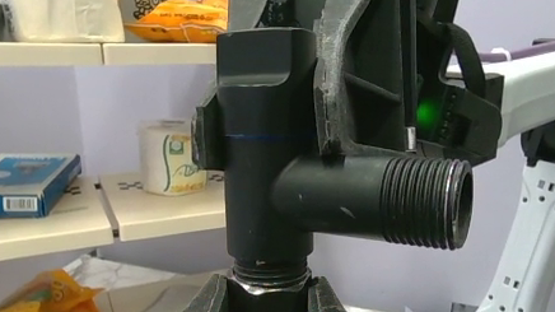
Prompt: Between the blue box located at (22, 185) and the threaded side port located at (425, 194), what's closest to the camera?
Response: The threaded side port is the nearer one.

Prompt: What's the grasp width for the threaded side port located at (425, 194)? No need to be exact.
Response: About 0.02 m.

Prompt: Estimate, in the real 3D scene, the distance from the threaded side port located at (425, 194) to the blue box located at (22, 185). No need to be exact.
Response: I'd say 0.64 m.

